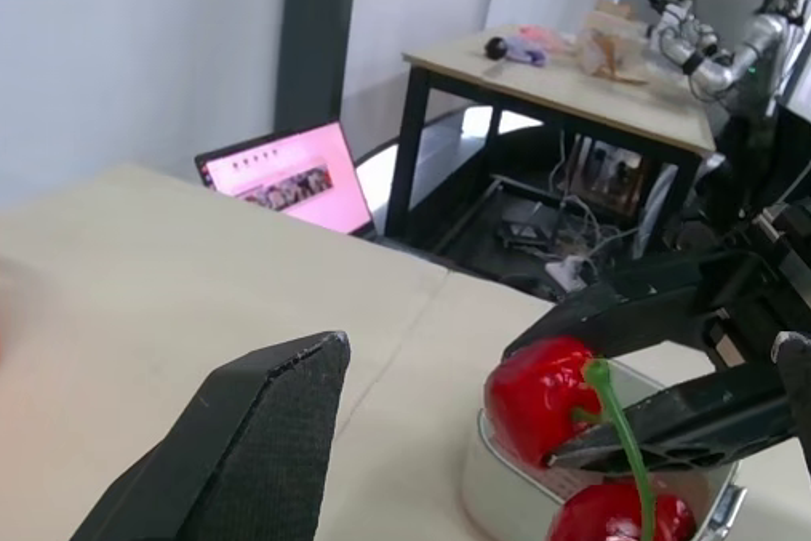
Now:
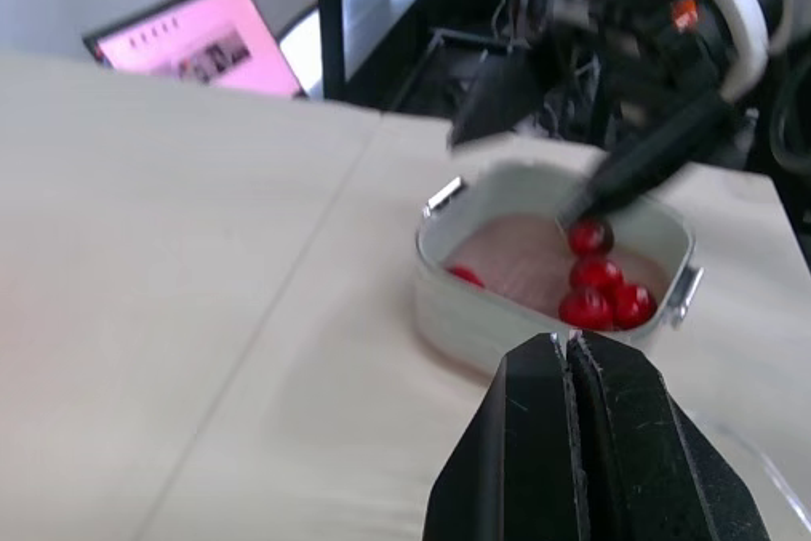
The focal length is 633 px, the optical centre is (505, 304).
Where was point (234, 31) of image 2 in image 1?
[323, 164]
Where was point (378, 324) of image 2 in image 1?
[422, 484]
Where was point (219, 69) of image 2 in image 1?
[304, 193]
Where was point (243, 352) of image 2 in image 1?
hidden
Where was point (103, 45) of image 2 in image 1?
[210, 166]
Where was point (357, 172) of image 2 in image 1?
[420, 324]
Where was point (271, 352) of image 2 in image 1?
hidden
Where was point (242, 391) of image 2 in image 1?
hidden
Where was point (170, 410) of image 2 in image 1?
hidden
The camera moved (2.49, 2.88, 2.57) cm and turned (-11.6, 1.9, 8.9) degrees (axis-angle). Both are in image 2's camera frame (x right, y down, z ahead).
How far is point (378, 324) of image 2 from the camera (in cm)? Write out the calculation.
Same point in image 1: (422, 484)
Lens distortion: small
With the camera's turn undone = (422, 484) rotated by (11.6, -1.9, -8.9) degrees = (422, 364)
Parallax in x = 422 − 378 = 44 px
Pixels from centre = 422 − 505 = -83 px
Depth = (focal length × move right − pixels from centre × move ahead) ÷ parallax = (633 × 2.49 − (-83) × 2.57) ÷ 44 = (1576.17 − (-213.31)) ÷ 44 = 1789.48 ÷ 44 = 40.7 cm
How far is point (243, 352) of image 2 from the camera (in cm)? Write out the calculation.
Same point in image 1: hidden, so can't triangulate
Estimated depth ≈ 37.2 cm
